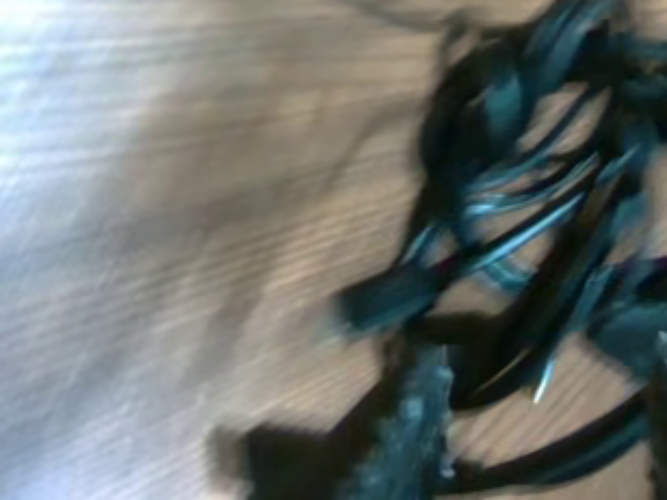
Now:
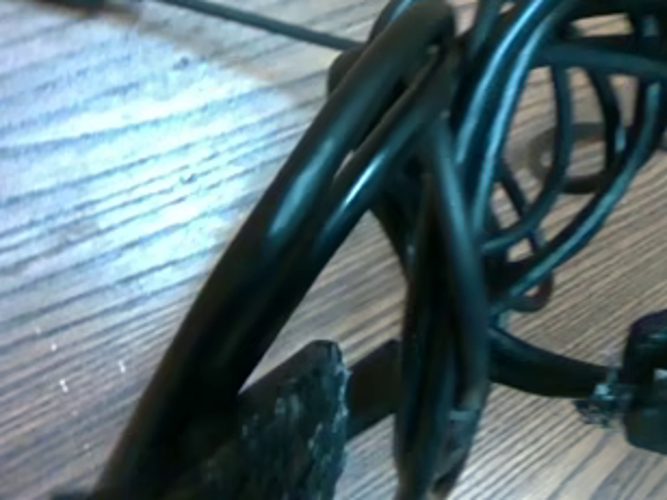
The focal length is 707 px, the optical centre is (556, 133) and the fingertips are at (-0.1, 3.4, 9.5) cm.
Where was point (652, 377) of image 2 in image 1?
[614, 305]
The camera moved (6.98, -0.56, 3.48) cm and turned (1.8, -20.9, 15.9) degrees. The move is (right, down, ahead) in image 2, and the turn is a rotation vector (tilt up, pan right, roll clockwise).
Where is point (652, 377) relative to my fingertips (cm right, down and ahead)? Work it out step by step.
In image 1: (614, 305)
Lens distortion: small
Corrected for the turn = (614, 305) rotated by (-1.8, 20.9, -15.9) degrees = (950, 286)
Parallax in x = 950 - 652 = 298 px
Pixels from centre = 950 - 556 = 394 px
Depth = (focal length * move right - pixels from centre * move ahead) / parallax = (707 * 6.98 - 394 * 3.48) / 298 = (4934.86 - 1371.12) / 298 = 3563.74 / 298 = 12.0 cm
Right of the camera = (x - centre x) * depth / focal length = (652 - 556) * 12.0 / 707 = 1.6 cm
Down from the camera = (y - centre y) * depth / focal length = (377 - 133) * 12.0 / 707 = 4.1 cm
Offset = (right, down, depth) - fingertips = (1.6, 4.1, 12.0) - (-0.1, 3.4, 9.5) = (1.7, 0.7, 2.5) cm
Between the fingers? no
